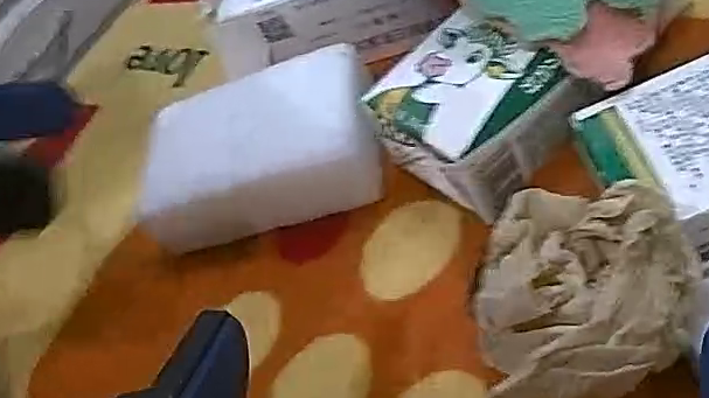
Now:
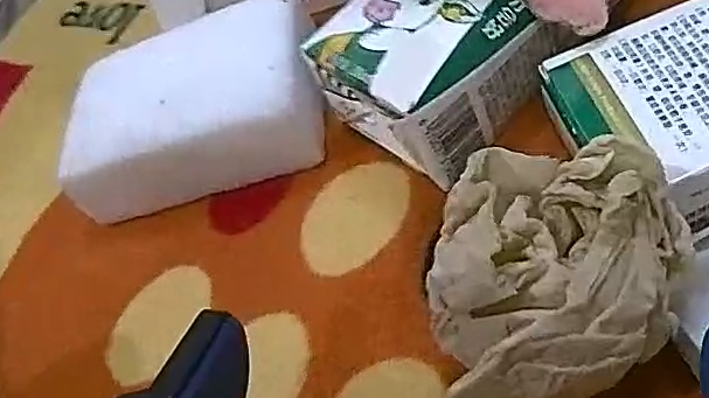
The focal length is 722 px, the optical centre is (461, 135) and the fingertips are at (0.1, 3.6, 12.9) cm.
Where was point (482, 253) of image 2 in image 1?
[522, 279]
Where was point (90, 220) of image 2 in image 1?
[165, 250]
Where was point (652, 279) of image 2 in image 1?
[665, 300]
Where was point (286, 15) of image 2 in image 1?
[346, 68]
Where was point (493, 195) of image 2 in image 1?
[532, 230]
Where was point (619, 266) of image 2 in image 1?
[637, 289]
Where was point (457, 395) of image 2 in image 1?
[497, 397]
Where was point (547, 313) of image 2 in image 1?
[575, 328]
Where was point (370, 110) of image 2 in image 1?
[424, 155]
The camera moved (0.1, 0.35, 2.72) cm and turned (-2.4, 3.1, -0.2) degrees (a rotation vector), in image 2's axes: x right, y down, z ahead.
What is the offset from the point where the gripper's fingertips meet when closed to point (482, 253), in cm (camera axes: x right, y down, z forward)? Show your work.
In image 1: (522, 279)
Lens distortion: small
With the camera's turn undone = (522, 279) rotated by (2.4, -3.1, 0.2) degrees = (482, 248)
Shift in y = 248 - 253 = -5 px, too small to triangulate
Depth ≈ 13.1 cm
Right of the camera = (x - centre x) * depth / focal length = (482 - 461) * 13.1 / 722 = 0.4 cm
Down from the camera = (y - centre y) * depth / focal length = (253 - 135) * 13.1 / 722 = 2.1 cm
Offset = (right, down, depth) - fingertips = (0.4, 2.1, 13.1) - (0.1, 3.6, 12.9) = (0.3, -1.5, 0.2) cm
Between the fingers? maybe
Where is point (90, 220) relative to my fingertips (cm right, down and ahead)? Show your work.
In image 1: (165, 250)
Lens distortion: too large to triangulate
Depth ≈ 23.0 cm
Right of the camera ≈ -13.1 cm
Down from the camera ≈ 3.0 cm
Offset = (right, down, depth) - fingertips = (-13.1, 3.0, 23.0) - (0.1, 3.6, 12.9) = (-13.2, -0.6, 10.1) cm
Between the fingers? no
